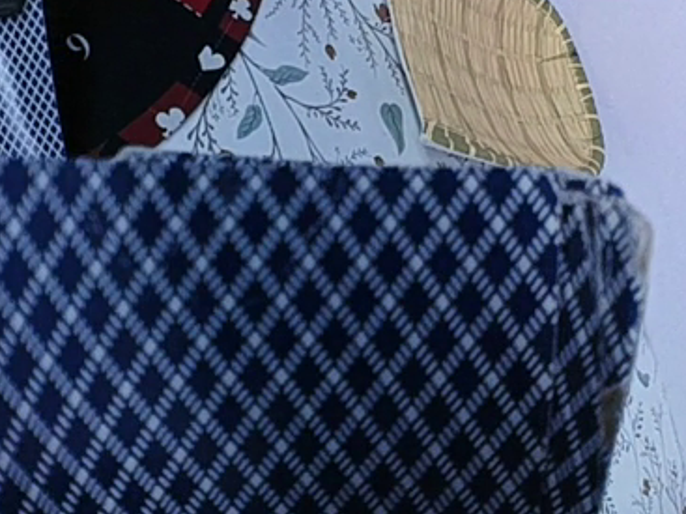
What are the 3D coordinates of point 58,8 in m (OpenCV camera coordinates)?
(-0.126, -0.108, 0.248)

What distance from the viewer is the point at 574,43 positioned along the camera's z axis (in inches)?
18.95

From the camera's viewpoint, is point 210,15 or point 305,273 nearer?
point 305,273

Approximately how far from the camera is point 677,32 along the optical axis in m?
0.418

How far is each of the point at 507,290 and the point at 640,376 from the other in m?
0.504

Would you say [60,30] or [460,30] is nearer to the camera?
[60,30]

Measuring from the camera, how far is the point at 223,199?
47mm

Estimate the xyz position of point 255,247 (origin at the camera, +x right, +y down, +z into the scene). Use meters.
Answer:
(-0.007, -0.001, 0.048)

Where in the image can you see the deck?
(191, 387)

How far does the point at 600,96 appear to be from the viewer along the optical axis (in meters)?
0.481

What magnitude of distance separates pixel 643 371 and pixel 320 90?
0.362 meters

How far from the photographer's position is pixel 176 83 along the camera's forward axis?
27.9cm

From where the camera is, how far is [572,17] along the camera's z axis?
0.475 metres

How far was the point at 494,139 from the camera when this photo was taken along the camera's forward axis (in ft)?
1.278

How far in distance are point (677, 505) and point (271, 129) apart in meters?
0.479

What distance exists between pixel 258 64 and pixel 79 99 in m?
0.102

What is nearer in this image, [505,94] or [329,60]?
[329,60]

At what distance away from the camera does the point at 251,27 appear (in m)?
0.317
